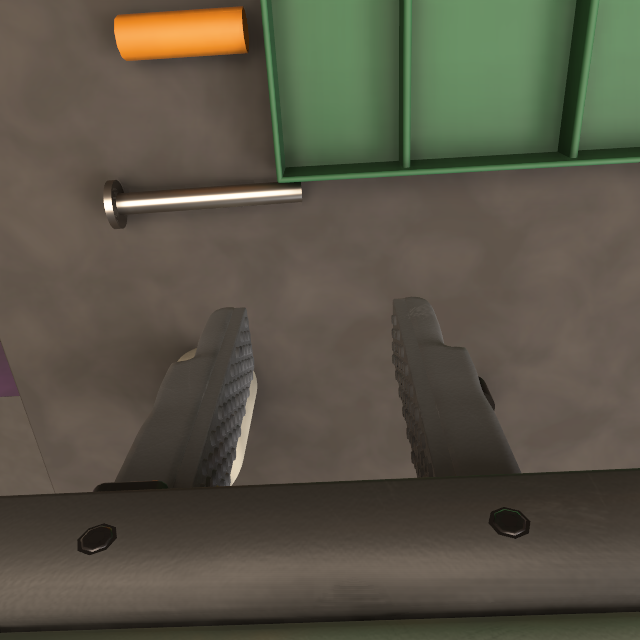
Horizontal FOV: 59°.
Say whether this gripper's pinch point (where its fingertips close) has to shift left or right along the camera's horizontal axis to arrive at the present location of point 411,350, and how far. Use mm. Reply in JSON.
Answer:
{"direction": "right", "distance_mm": 21}

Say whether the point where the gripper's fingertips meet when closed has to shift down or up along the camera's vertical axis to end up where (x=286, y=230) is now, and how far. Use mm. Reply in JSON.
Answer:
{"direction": "up", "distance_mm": 55}

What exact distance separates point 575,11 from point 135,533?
0.303 m

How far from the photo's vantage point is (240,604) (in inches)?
2.39

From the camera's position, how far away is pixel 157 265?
338 mm

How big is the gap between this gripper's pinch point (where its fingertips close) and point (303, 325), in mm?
191

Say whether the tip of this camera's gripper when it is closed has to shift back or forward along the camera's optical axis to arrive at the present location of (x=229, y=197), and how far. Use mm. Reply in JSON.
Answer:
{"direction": "forward", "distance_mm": 140}

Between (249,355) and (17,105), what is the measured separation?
0.230 metres

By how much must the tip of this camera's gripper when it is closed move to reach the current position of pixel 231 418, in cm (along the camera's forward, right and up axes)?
(-3.4, -2.1, -1.9)

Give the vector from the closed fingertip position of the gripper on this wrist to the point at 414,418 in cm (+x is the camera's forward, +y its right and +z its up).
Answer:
(-4.9, 1.9, -1.6)

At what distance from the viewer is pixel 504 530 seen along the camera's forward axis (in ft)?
0.219

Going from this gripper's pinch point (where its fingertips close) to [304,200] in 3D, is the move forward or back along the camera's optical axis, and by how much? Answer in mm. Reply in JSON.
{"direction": "forward", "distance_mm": 155}

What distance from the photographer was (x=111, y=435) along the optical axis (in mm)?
395

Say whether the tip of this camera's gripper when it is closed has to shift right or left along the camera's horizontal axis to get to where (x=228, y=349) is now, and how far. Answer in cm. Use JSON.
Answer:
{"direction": "left", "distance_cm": 2.3}

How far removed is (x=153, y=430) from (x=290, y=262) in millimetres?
233

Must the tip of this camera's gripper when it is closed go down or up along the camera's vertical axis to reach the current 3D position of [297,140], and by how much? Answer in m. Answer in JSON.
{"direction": "up", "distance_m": 0.099}

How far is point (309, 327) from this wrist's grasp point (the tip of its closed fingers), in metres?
0.191

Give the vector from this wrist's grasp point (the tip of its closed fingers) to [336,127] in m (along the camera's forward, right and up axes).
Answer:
(0.133, 0.008, 0.105)

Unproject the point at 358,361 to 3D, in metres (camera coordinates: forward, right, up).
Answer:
(0.366, 0.025, -0.027)

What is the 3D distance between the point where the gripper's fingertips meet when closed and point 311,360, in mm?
203
